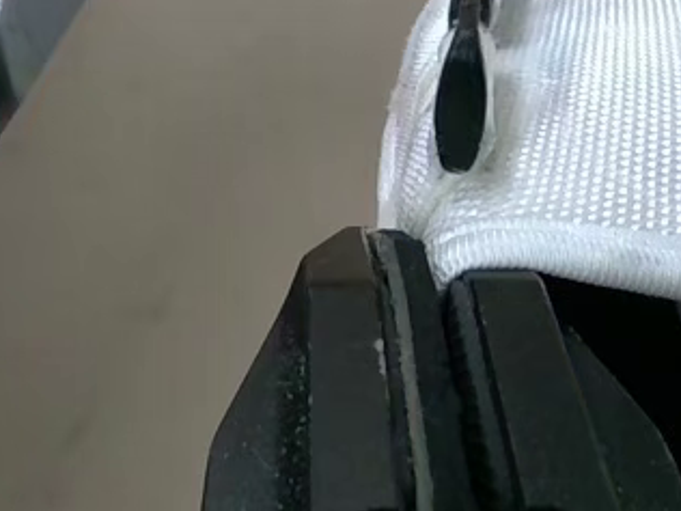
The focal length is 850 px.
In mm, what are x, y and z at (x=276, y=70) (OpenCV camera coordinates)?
(-13, -37, 165)

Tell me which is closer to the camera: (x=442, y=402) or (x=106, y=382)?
(x=442, y=402)

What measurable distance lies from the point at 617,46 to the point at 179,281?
7.7 centimetres

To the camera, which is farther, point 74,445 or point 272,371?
point 74,445

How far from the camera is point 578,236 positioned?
0.273 feet

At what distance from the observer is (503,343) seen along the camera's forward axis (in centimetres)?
6.9

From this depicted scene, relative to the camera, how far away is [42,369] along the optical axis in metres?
0.129

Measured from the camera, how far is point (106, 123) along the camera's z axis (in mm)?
153

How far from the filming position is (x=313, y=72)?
0.542 ft

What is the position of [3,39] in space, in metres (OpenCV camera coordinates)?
(-0.143, -0.091, 0.345)

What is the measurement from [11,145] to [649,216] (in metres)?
0.111

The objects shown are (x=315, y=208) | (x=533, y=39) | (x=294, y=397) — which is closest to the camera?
(x=294, y=397)

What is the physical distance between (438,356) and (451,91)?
0.115 feet

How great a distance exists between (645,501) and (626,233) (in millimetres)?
31

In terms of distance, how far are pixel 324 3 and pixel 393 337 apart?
0.124 metres

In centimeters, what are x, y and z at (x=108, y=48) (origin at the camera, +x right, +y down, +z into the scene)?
(-4.6, -4.1, 16.3)

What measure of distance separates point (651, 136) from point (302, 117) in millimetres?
75

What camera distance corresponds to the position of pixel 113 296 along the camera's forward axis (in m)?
0.136

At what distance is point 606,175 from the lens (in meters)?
0.091

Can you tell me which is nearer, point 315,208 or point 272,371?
point 272,371

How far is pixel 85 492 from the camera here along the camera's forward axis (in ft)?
0.396

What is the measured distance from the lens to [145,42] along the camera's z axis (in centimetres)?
16.5

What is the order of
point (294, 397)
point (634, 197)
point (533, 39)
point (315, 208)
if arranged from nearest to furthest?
point (294, 397)
point (634, 197)
point (533, 39)
point (315, 208)
